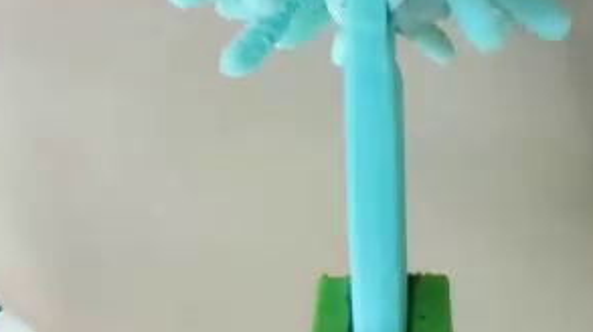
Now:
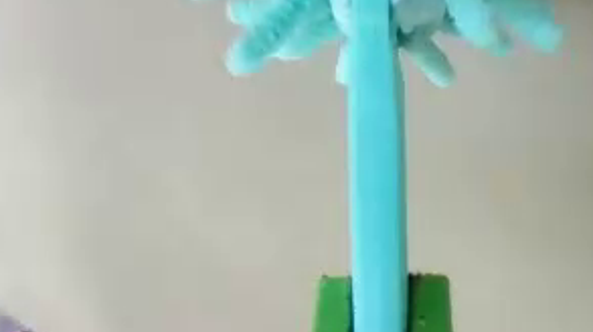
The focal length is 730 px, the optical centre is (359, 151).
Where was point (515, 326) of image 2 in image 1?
hidden
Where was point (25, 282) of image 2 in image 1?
out of view
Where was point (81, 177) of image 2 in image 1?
[22, 145]
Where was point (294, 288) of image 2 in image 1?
[221, 271]
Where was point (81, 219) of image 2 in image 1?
[24, 187]
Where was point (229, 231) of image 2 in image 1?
[159, 210]
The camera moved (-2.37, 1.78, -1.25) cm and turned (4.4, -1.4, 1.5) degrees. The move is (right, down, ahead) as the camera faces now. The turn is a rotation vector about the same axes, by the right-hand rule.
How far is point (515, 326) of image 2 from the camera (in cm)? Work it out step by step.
Match in image 1: hidden, so can't triangulate
Depth ~ 27.3 cm
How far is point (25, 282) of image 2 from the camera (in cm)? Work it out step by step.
Match in image 1: out of view, so can't triangulate
Depth ~ 54.1 cm
